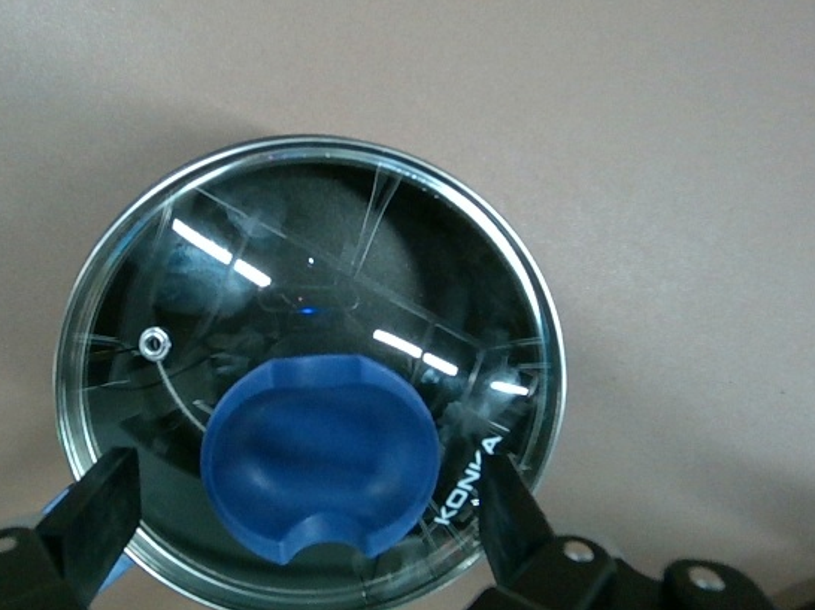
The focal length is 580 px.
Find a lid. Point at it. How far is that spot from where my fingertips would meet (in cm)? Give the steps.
Where the fingertips would meet: pixel (310, 485), depth ≈ 16.4 cm
Lid: pixel (309, 327), depth ≈ 22.3 cm
Ahead = object depth − fingertip depth = 22.3 − 16.4 = 5.9 cm
Right of the fingertips ≈ -0.4 cm
Down from the fingertips ≈ -3.9 cm
Straight-line distance = √(ahead² + right² + down²) = √(5.9² + (-0.4)² + (-3.9)²) = 7.1 cm
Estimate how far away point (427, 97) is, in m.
0.264
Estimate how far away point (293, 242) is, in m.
0.224
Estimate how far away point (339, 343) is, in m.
0.230
